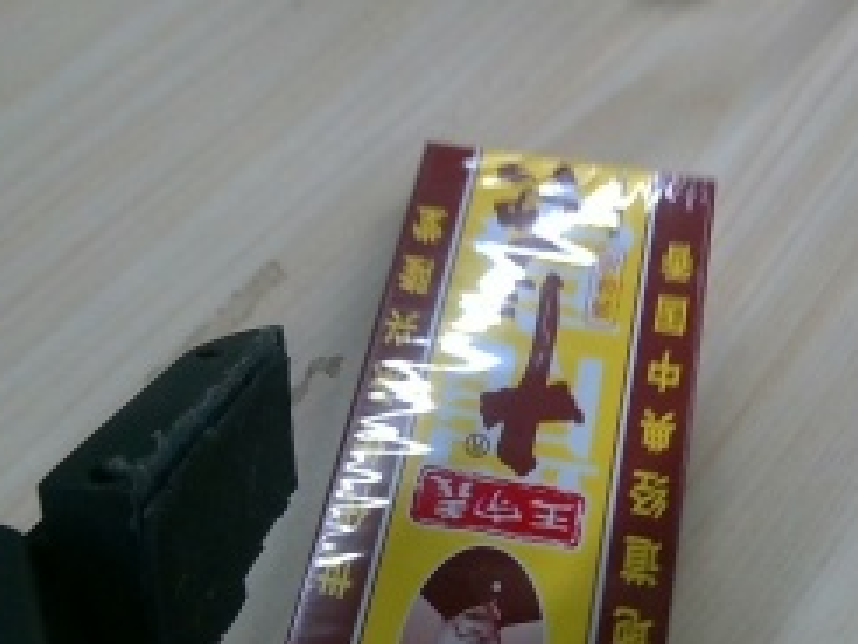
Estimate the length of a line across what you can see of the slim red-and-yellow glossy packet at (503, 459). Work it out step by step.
True size ≈ 5.7 cm
Edge pixels: (344, 441), (685, 481)
Apparent size = √((685 − 344)² + (481 − 441)²) = 343 px
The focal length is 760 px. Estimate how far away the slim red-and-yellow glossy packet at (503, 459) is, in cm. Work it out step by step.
Distance = focal length × true size / apparent size = 760 × 5.7 / 343 = 12.6 cm
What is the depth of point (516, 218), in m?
0.146
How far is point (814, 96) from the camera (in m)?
0.185
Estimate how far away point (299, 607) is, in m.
0.117
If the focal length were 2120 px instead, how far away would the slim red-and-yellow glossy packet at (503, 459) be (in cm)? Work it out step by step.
Distance = focal length × true size / apparent size = 2120 × 5.7 / 343 = 35.2 cm
